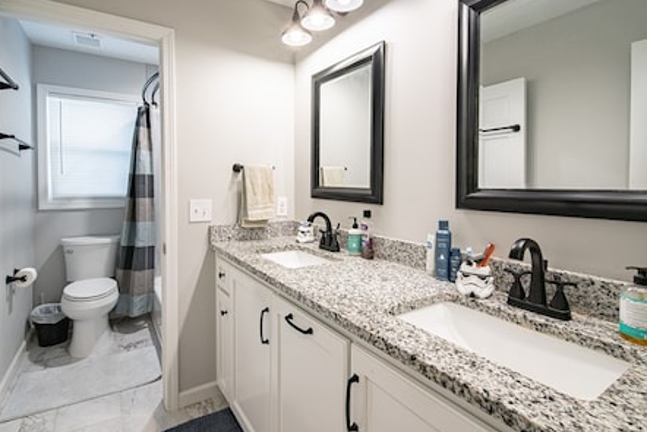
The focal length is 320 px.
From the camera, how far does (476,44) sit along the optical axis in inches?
44.1

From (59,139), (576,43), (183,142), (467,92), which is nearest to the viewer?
(576,43)

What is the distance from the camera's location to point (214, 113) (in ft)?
5.94

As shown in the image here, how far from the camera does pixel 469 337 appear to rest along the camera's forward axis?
1.01 m

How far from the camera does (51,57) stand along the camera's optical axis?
101 inches

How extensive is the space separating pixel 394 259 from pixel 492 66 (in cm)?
86

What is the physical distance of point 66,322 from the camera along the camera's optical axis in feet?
8.00

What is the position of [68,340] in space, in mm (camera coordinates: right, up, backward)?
(-2022, -959, -2453)

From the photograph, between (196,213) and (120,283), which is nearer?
(196,213)

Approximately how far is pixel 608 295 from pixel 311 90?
1684 mm

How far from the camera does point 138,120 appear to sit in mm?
2760

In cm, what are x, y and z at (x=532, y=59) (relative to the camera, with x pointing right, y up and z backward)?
(67, 52, -102)

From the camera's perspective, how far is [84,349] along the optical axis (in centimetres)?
225

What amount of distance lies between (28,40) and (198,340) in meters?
2.84

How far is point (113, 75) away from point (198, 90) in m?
1.86

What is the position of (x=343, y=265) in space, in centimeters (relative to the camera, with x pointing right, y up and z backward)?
(8, -21, -143)

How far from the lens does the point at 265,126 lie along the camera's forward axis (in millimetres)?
2014

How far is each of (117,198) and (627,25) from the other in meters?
3.56

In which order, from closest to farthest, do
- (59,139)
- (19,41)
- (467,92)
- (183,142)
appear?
(467,92) → (183,142) → (19,41) → (59,139)

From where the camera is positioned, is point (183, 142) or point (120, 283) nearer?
point (183, 142)

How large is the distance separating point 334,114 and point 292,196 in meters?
0.66

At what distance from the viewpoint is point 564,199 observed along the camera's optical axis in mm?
953

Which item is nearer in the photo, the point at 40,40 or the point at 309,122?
the point at 309,122
